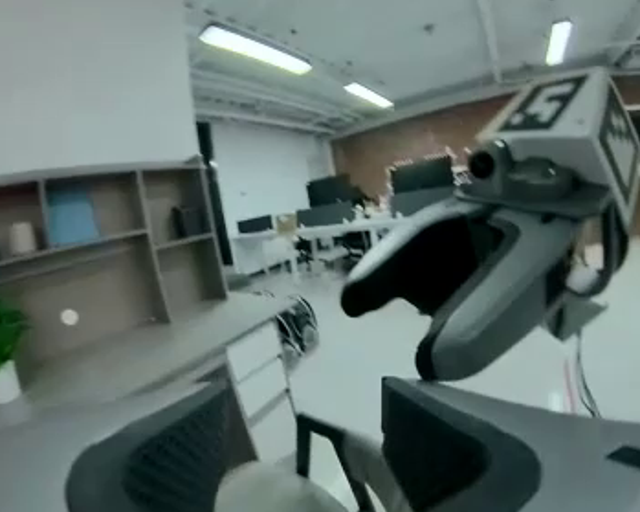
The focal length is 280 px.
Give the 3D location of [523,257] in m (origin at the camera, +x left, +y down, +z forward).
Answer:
(-0.079, 0.001, 0.095)

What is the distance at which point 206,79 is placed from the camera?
257.6 centimetres

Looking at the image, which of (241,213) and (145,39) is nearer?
(145,39)

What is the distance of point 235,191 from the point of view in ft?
13.254

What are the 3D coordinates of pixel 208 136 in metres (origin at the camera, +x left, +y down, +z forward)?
(1.654, -1.771, 3.684)

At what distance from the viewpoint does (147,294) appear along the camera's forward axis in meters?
0.908

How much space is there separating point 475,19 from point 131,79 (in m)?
3.292

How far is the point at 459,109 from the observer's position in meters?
4.174

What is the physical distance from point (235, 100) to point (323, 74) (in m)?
1.341

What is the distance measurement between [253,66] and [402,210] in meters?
2.344

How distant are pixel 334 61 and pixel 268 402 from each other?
11.871ft

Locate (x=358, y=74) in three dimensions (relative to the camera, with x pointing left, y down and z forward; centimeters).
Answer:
(-56.4, -254.8, 341.4)

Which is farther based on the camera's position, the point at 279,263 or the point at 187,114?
the point at 279,263

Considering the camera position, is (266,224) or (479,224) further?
(266,224)

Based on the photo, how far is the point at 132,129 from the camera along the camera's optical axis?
842 millimetres

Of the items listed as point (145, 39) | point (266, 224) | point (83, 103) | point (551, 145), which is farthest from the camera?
point (266, 224)

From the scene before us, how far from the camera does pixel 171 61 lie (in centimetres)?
93.6

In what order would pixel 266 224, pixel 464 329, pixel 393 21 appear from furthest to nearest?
pixel 266 224
pixel 393 21
pixel 464 329

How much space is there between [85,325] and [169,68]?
106.6cm

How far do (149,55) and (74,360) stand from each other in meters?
1.165

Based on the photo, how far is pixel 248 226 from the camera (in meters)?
3.813

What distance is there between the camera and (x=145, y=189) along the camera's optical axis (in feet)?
2.977

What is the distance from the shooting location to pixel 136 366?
606 mm
